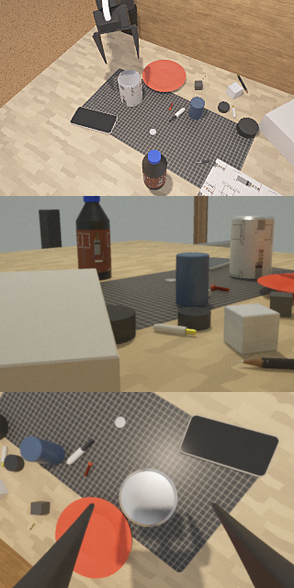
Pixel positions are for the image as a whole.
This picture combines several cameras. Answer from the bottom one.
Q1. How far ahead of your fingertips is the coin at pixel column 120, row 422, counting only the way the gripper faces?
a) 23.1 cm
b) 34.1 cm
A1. a

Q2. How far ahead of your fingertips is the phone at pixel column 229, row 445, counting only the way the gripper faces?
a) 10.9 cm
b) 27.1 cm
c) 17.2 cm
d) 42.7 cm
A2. c

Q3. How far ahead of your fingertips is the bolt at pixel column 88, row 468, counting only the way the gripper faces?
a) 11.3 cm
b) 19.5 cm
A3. b

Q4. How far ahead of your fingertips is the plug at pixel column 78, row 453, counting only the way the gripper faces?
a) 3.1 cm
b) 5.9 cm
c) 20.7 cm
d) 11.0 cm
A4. c

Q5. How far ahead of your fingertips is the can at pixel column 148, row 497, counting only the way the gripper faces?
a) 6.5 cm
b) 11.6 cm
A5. a

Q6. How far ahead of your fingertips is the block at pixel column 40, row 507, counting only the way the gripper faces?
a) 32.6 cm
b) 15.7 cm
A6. b

